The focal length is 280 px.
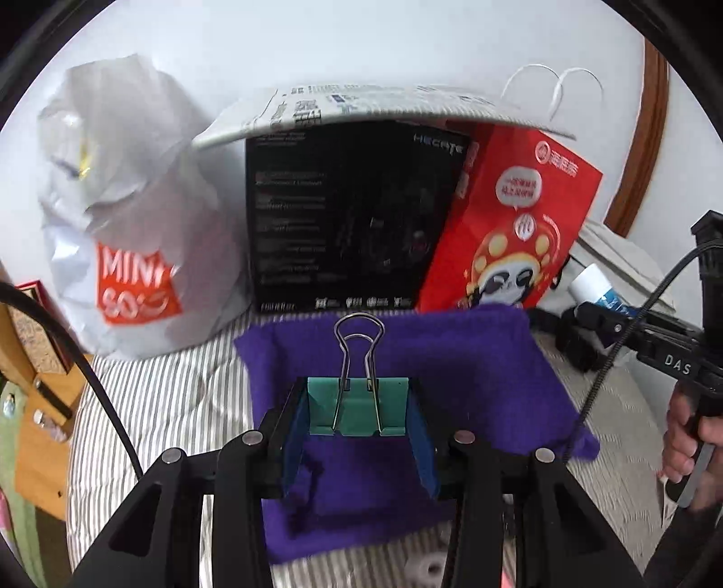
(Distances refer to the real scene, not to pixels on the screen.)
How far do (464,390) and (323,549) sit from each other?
220mm

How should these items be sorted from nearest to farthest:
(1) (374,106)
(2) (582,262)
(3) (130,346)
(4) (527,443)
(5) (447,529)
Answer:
1. (1) (374,106)
2. (5) (447,529)
3. (3) (130,346)
4. (4) (527,443)
5. (2) (582,262)

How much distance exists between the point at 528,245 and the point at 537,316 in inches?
5.63

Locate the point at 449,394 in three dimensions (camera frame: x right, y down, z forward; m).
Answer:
(0.102, 0.088, 0.281)

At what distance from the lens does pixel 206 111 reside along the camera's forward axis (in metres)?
0.219

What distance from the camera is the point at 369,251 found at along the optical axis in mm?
293

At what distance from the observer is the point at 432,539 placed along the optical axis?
0.174 meters

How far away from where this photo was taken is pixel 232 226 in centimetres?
23.4

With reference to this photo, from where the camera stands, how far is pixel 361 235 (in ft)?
0.903

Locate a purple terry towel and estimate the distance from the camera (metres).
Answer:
(475, 376), 0.302 metres

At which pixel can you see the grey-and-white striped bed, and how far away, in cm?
(163,407), 21.9 cm

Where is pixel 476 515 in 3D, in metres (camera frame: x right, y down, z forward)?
(0.027, 0.044, 0.044)

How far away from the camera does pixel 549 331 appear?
0.385 metres

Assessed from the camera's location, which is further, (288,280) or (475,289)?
(475,289)

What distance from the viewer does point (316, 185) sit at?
227mm

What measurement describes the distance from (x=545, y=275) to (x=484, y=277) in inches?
5.27

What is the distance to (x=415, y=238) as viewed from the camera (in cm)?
29.0

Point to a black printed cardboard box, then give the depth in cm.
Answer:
(353,226), 26.6 cm

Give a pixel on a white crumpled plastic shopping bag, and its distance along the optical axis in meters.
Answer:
[131,235], 0.130 meters

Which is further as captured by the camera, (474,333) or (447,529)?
(474,333)
